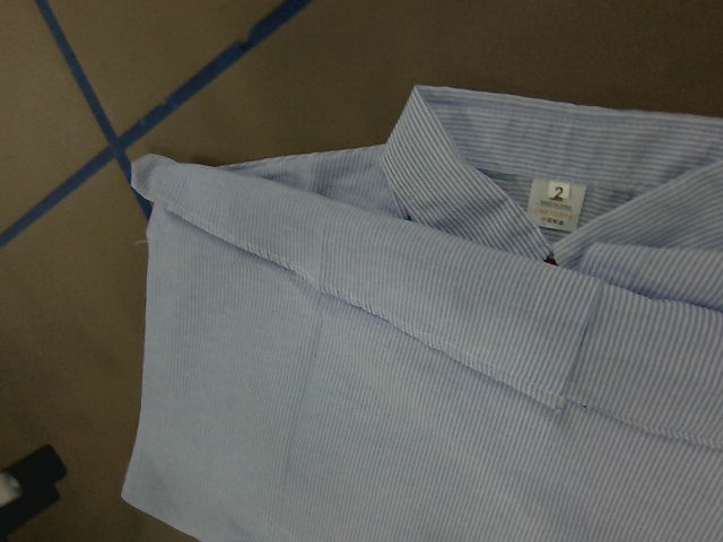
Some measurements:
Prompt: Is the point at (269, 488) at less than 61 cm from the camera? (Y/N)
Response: Y

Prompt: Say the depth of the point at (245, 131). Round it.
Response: 32 cm

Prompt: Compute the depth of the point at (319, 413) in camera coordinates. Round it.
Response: 34 cm

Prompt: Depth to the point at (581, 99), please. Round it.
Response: 25 cm

